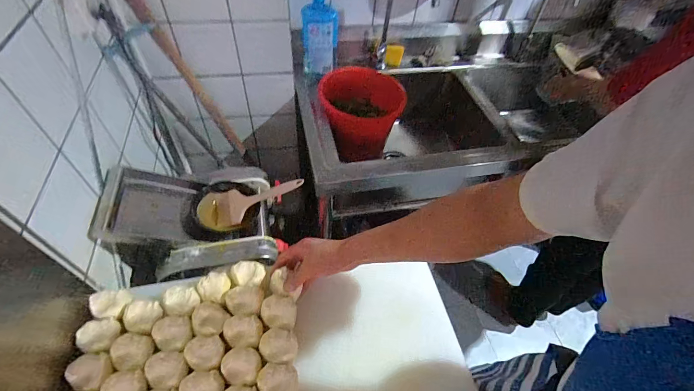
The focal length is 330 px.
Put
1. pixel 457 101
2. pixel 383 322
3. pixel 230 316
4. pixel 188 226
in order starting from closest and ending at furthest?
pixel 230 316, pixel 383 322, pixel 188 226, pixel 457 101

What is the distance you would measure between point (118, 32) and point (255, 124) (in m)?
0.453

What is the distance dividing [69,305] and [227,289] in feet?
0.829

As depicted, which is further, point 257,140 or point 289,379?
point 257,140

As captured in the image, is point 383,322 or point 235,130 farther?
point 235,130

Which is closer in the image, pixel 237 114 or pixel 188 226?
pixel 188 226

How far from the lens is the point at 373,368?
22.66 inches

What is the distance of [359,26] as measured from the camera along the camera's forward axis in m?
1.139

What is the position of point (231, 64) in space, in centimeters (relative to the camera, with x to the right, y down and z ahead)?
(-32.9, -37.3, 93.8)

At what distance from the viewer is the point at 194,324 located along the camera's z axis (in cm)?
52.2

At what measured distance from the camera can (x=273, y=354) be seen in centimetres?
50.3

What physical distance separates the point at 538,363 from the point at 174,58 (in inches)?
40.20

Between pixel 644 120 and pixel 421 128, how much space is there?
1101 millimetres

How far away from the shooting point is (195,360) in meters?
0.491

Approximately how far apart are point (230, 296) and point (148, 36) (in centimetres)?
67.5

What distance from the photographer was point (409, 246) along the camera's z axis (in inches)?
19.77

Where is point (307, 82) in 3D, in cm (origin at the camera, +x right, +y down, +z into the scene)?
(-13.3, -38.1, 111.3)

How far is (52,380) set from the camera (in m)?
0.469

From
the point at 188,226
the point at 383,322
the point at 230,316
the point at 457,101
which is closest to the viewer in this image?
the point at 230,316

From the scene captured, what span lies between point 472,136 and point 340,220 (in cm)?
72.6

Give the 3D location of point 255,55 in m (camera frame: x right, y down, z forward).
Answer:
(-0.260, -0.397, 0.940)

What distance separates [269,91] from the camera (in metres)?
1.036

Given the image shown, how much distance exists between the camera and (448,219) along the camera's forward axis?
471mm
